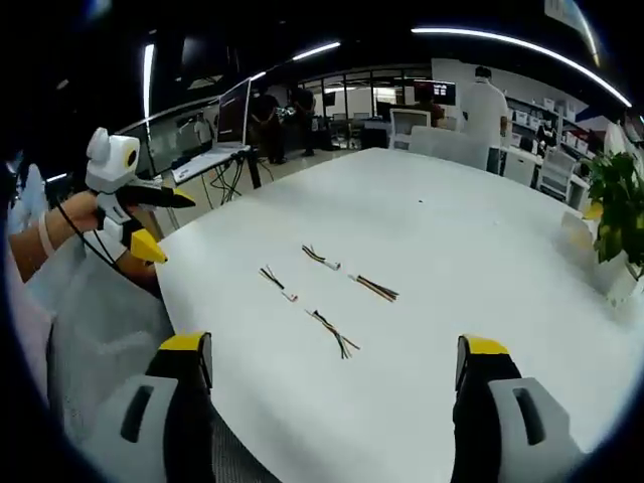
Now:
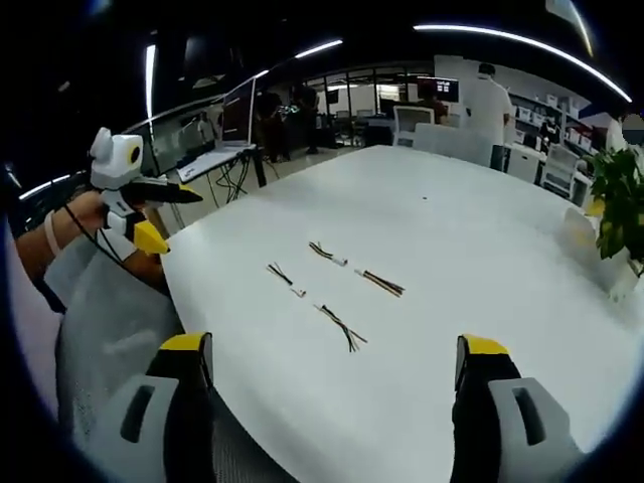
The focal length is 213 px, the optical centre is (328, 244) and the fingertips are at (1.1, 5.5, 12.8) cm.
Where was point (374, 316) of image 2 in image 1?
[367, 322]
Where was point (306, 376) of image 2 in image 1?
[298, 383]
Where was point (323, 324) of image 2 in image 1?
[315, 330]
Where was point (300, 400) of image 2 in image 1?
[292, 407]
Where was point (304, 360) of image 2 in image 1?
[295, 366]
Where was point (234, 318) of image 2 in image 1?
[226, 322]
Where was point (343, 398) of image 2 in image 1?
[336, 405]
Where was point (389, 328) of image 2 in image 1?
[383, 334]
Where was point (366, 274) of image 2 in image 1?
[359, 279]
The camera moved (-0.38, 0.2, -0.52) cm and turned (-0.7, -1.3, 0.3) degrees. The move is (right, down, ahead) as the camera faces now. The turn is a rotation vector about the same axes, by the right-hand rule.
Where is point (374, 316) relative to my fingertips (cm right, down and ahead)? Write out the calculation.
Match in image 1: (367, 322)
Lens distortion: small
With the camera's turn undone = (367, 322) rotated by (0.7, 1.3, -0.3) degrees = (372, 319)
Shift in y = 319 - 316 = 3 px, too small to triangulate
Depth ≈ 25.9 cm
Right of the camera ≈ 6.0 cm
Down from the camera ≈ 9.3 cm
From the fingertips = (right, down, depth) - fingertips = (6.0, 9.3, 25.9) - (1.1, 5.5, 12.8) = (4.9, 3.8, 13.1) cm
Between the fingers? no
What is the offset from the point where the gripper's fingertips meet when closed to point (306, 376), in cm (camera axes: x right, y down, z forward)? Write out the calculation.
Match in image 1: (298, 383)
Lens distortion: too large to triangulate
Depth ≈ 20.2 cm
Right of the camera ≈ -2.4 cm
Down from the camera ≈ 14.6 cm
From the fingertips = (right, down, depth) - fingertips = (-2.4, 14.6, 20.2) - (1.1, 5.5, 12.8) = (-3.5, 9.1, 7.4) cm
Between the fingers? no
